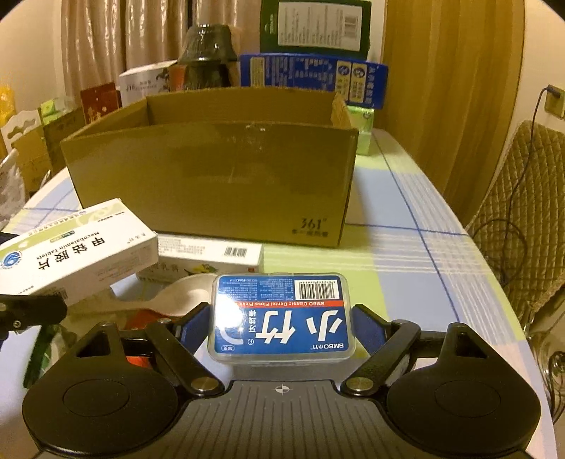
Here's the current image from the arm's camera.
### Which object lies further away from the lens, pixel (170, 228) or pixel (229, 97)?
pixel (229, 97)

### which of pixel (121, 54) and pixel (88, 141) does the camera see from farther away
pixel (121, 54)

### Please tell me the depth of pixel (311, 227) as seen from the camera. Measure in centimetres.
26.4 centimetres

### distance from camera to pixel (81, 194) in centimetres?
26.7 centimetres

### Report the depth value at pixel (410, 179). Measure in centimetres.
42.2 centimetres

